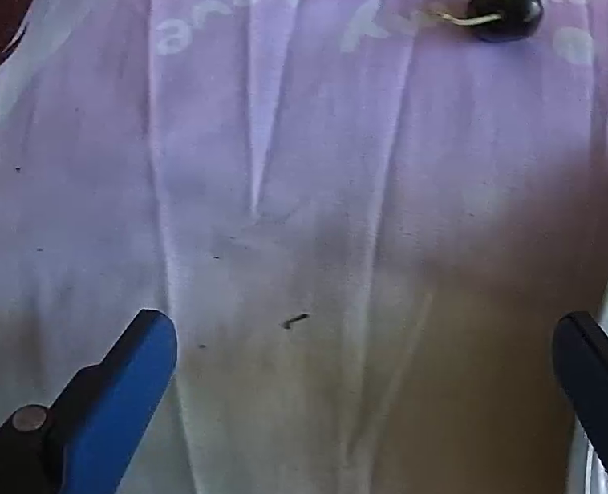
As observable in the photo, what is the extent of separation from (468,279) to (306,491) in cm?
8.5

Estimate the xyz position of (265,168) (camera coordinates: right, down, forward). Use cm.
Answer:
(-1.2, -2.5, 15.4)

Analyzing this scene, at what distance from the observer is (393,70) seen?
157 millimetres

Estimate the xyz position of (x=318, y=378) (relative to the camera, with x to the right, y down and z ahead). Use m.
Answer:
(0.004, 0.040, 0.148)

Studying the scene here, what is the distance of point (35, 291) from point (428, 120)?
14.7 centimetres

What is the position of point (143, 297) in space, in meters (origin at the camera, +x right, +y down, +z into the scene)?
(-0.051, 0.017, 0.152)

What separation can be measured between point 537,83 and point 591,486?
0.14 meters

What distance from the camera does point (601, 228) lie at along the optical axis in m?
0.14

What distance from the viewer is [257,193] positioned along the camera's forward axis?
0.15 metres

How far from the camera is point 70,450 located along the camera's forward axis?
7.1cm

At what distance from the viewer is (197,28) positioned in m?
0.16

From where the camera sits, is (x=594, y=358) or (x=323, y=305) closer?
(x=594, y=358)

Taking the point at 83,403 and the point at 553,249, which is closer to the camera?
the point at 83,403

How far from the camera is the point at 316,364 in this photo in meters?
0.15

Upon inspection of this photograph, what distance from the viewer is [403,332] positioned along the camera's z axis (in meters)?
0.15

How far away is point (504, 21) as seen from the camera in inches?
5.61

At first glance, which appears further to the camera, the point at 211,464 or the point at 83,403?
the point at 211,464

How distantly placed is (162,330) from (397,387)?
7.3 centimetres

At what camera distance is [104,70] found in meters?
0.16

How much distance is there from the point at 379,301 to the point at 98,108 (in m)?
0.12

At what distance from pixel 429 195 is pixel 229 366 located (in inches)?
3.25
